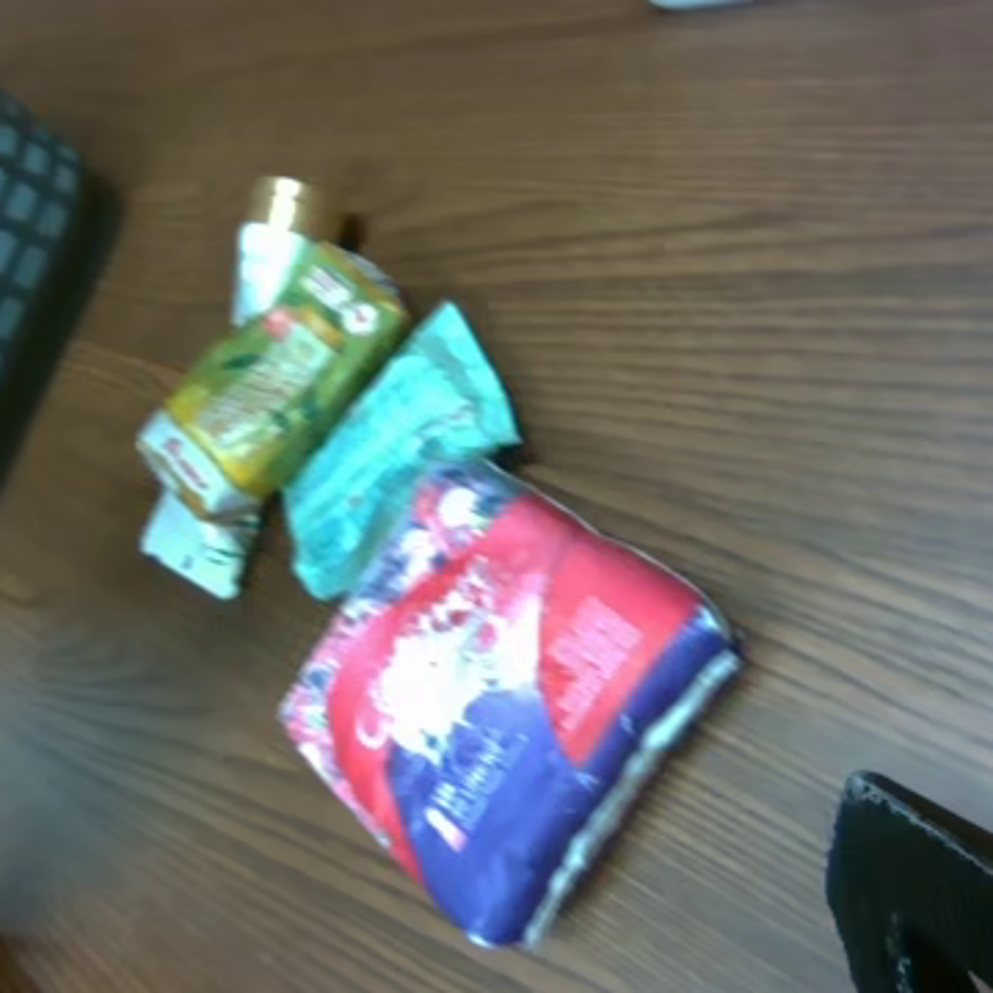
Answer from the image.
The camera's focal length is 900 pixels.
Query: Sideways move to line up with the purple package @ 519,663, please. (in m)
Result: right: 0.041
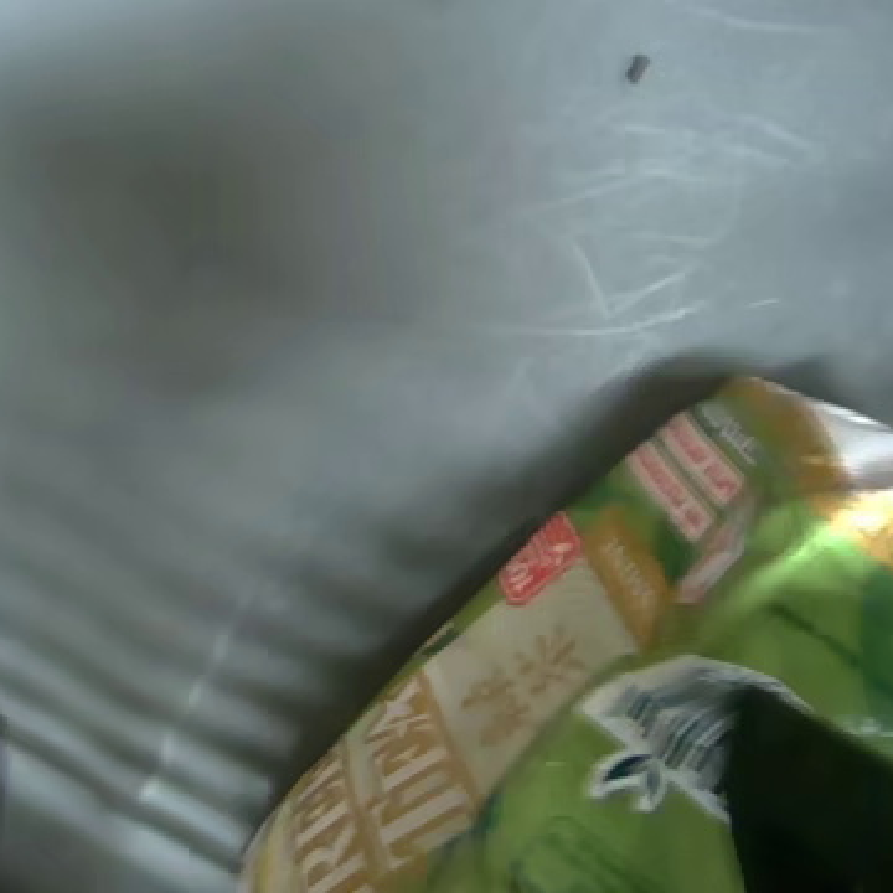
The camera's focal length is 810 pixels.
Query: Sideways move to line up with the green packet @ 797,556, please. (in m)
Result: right: 0.046
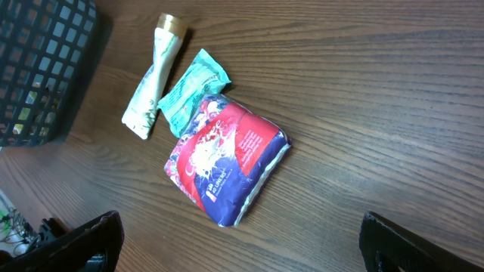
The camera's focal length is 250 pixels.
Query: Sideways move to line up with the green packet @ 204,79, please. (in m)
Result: left: 0.053
